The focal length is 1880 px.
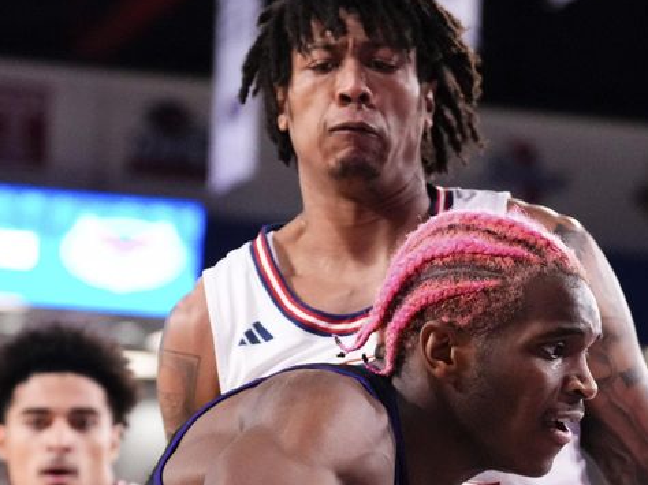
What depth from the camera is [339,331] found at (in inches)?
128

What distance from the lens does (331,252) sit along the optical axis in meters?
3.44

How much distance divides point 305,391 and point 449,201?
1318mm

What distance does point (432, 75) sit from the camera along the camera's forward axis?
3.50 m

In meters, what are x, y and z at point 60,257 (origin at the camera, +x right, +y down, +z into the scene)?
(-1.70, 0.10, 12.21)

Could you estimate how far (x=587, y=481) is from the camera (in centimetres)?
343

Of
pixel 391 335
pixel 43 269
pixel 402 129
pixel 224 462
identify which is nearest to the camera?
pixel 224 462

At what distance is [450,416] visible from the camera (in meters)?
2.42

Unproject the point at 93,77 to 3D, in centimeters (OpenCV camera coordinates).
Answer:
(-162, -116, 1328)

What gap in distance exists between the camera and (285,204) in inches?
532

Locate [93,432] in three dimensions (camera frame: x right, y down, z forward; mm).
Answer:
(-616, 509, 5042)

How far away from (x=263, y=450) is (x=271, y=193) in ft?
37.4

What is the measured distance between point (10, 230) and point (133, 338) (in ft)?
4.78

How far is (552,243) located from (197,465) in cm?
55

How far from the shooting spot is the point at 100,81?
1329 centimetres

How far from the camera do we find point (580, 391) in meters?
2.40

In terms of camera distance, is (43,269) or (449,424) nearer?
(449,424)

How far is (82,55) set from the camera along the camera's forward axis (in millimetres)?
14363

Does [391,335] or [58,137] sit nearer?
[391,335]

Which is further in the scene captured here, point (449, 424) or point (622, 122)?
point (622, 122)

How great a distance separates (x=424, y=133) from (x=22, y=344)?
2.06m

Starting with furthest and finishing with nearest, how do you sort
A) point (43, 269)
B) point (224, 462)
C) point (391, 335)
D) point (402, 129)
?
1. point (43, 269)
2. point (402, 129)
3. point (391, 335)
4. point (224, 462)

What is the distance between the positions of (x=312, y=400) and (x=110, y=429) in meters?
2.97
